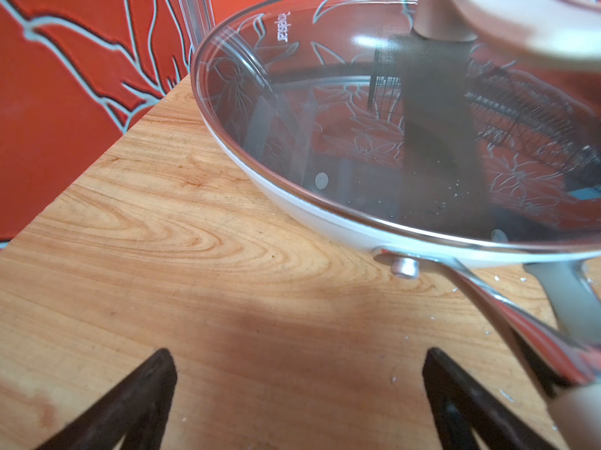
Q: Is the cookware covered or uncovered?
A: It is covered with a lid.
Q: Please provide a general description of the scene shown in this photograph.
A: A white pan with a glass lid rests on a light wooden surface, with its handle extending towards the lower right. Behind it is a red surface decorated with pale, branching floral lines. Two dark gripper fingers are visible at the bottom edge of the picture.
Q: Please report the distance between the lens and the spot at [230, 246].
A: around 19.3 cm
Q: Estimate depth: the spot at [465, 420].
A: around 7.8 cm
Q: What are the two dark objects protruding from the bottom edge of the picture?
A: The fingers of a gripper.
